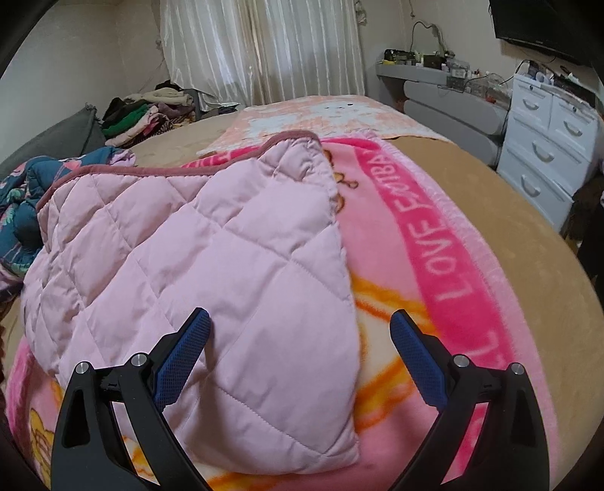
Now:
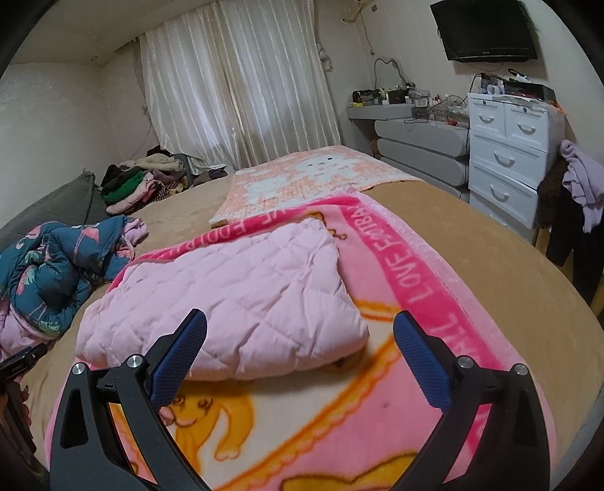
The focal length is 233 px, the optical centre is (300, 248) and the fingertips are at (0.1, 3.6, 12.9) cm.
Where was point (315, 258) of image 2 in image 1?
[309, 203]
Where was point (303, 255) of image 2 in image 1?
[294, 198]
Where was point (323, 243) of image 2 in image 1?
[325, 186]
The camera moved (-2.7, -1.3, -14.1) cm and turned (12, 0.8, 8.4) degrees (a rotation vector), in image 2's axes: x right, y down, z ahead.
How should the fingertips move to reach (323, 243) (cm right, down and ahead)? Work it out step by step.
Same point in image 1: (325, 186)
Lens distortion: too large to triangulate
Depth by eye ≈ 37.9 cm
Right of the camera = (x - centre x) · depth / focal length = (323 - 300) · 37.9 / 233 = 3.7 cm
Down from the camera = (y - centre y) · depth / focal length = (243 - 248) · 37.9 / 233 = -0.8 cm
From the fingertips = (right, down, depth) - fingertips = (3.7, -0.8, 37.9) - (0.1, 3.6, 12.9) = (3.6, -4.4, 25.0) cm
If I closed now, would that point be between the fingertips? no
